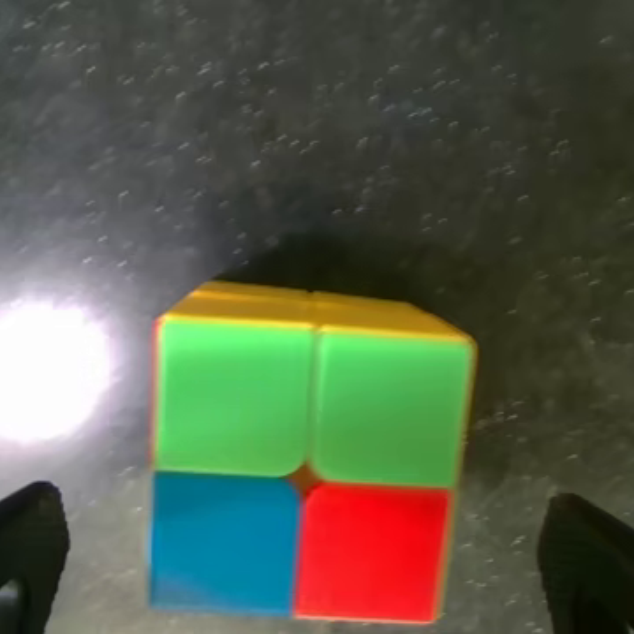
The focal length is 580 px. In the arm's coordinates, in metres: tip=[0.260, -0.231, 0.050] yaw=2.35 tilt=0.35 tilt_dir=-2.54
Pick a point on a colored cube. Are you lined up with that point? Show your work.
Colored cube: at (310, 448)
Where the gripper would land: (305, 499)
Offset right in the picture ~ 0.000 m
Offset up in the picture ~ 0.011 m
Picture right, in the arm's axes = (cos(yaw), sin(yaw)) = (cos(2.35), sin(2.35)) = (-0.703, 0.711)
Picture up, in the arm's axes = (-sin(yaw), cos(yaw)) = (-0.711, -0.703)
Move = offset right * picture right + offset up * picture up = 0.000 * (-0.703, 0.711) + 0.011 * (-0.711, -0.703) = (-0.008, -0.008) m
Target = tip + move = (0.260, -0.231) + (-0.008, -0.008) = (0.252, -0.239) m
Distance to move = sqrt((-0.008)**2 + (-0.008)**2) = 0.011 m
Lined up (within 0.02 m)? 0.011 < 0.02, so yes
